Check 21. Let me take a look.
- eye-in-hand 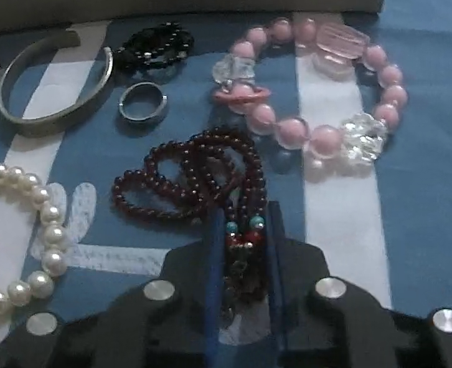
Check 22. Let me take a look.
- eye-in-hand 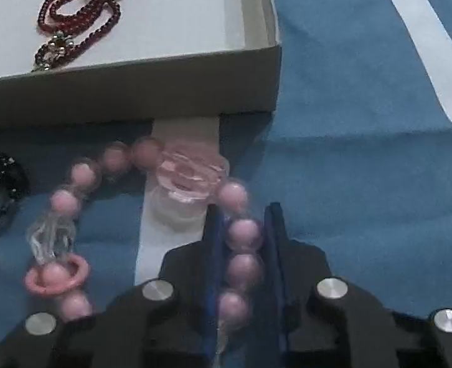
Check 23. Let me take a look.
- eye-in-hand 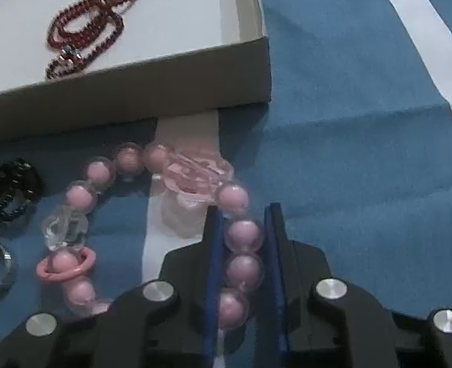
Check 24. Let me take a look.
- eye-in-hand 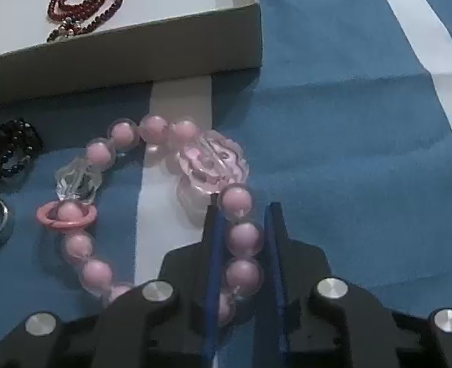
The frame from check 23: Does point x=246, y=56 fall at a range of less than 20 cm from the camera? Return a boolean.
True
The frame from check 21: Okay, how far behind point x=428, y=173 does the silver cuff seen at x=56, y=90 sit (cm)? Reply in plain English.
The depth of the silver cuff seen at x=56, y=90 exceeds that of point x=428, y=173 by 3.7 cm.
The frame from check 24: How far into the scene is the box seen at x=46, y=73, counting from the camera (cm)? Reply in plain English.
From the lens, the box seen at x=46, y=73 is about 15.6 cm away.
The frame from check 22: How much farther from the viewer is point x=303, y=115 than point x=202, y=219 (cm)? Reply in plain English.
With point x=202, y=219 set to zero depth, point x=303, y=115 sits at 2.1 cm.
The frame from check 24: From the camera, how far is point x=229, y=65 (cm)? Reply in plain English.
Point x=229, y=65 sits 16.3 cm from the camera.
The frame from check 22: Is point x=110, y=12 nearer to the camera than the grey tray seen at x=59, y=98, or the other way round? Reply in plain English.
Out of the grey tray seen at x=59, y=98 and point x=110, y=12, closest to the camera is the grey tray seen at x=59, y=98.
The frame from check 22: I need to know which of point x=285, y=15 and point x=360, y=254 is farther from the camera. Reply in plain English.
Of the two, point x=285, y=15 and point x=360, y=254, the farther is point x=285, y=15.
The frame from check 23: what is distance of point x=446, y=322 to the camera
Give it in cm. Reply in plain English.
The z-distance from the camera to point x=446, y=322 is 6.6 cm.
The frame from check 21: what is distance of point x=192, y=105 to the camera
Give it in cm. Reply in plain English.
Seen from the camera, point x=192, y=105 lies at a depth of 16.0 cm.
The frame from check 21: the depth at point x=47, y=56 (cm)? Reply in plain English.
Along the camera's viewing axis, point x=47, y=56 is 18.6 cm out.
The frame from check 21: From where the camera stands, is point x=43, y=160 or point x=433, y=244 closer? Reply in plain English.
Looking at point x=43, y=160 and point x=433, y=244, the camera sits closer to point x=433, y=244.
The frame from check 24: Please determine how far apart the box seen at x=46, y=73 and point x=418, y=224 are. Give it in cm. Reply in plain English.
The actual distance between the box seen at x=46, y=73 and point x=418, y=224 is close to 16.6 cm.
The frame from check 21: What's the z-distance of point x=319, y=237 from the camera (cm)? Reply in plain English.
Looking through the camera, point x=319, y=237 is about 12.6 cm away.
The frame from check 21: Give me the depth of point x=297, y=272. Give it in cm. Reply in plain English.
Seen from the camera, point x=297, y=272 lies at a depth of 8.9 cm.
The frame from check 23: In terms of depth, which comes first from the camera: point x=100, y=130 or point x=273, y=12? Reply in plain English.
Of the two, point x=100, y=130 and point x=273, y=12, the one nearest the camera is point x=100, y=130.
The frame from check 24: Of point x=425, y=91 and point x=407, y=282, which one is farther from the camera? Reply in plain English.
Between point x=425, y=91 and point x=407, y=282, the one that lies farther from the camera is point x=425, y=91.
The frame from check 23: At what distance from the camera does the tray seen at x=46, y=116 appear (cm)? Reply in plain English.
The z-distance from the camera to the tray seen at x=46, y=116 is 15.5 cm.
